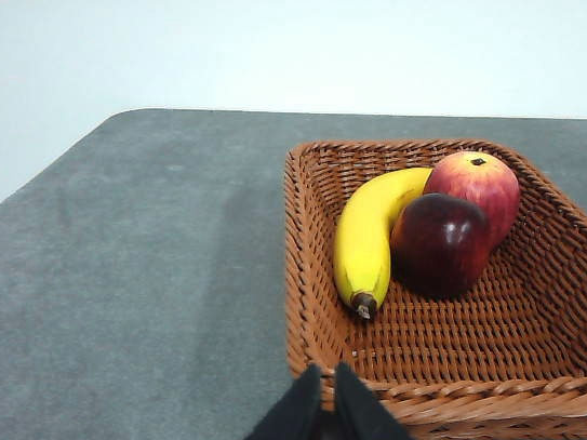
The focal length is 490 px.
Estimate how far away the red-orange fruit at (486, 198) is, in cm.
34.9
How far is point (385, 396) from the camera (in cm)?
19.1
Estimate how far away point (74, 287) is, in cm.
34.4
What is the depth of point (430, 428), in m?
0.227
